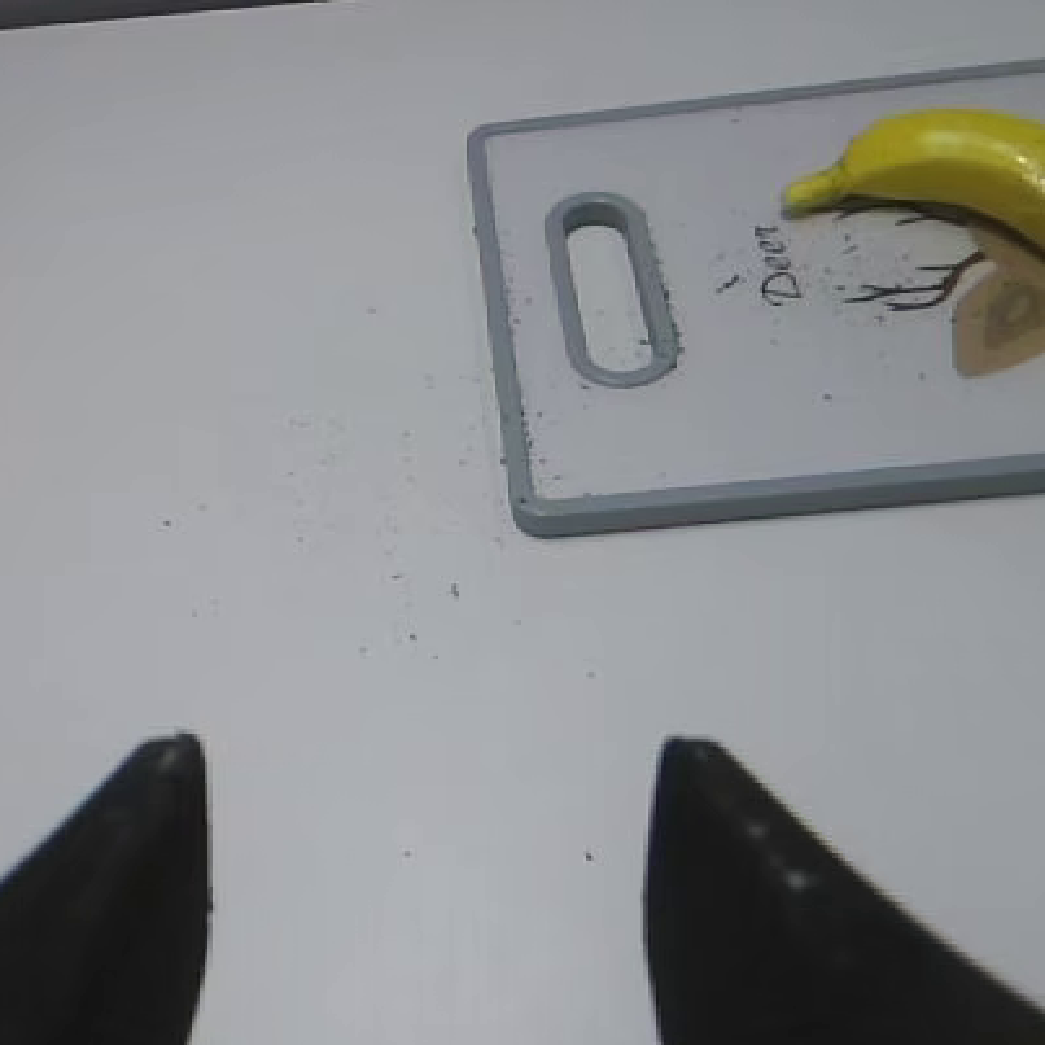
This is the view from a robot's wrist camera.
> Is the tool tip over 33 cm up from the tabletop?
no
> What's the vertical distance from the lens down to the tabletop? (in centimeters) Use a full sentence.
The camera is 33.4 cm above the tabletop.
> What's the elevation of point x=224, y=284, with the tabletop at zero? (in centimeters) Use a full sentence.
Point x=224, y=284 is 0.0 cm above the tabletop.
